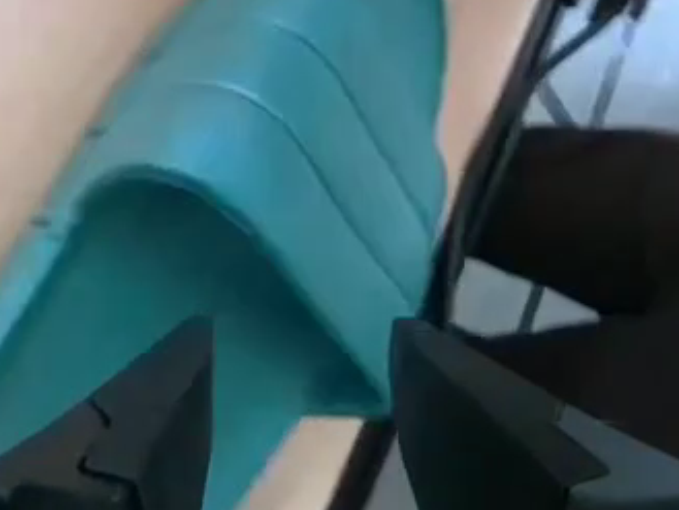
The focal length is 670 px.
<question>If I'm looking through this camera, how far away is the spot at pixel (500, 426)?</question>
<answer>7.2 centimetres.</answer>
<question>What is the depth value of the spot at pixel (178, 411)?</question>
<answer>7.3 centimetres.</answer>
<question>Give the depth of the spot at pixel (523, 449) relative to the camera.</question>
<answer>6.8 centimetres.</answer>
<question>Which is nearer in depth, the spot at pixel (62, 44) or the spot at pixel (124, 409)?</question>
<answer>The spot at pixel (124, 409).</answer>
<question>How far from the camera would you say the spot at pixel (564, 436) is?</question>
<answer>7.0 centimetres.</answer>
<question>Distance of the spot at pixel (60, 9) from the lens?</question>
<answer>16.7 centimetres.</answer>
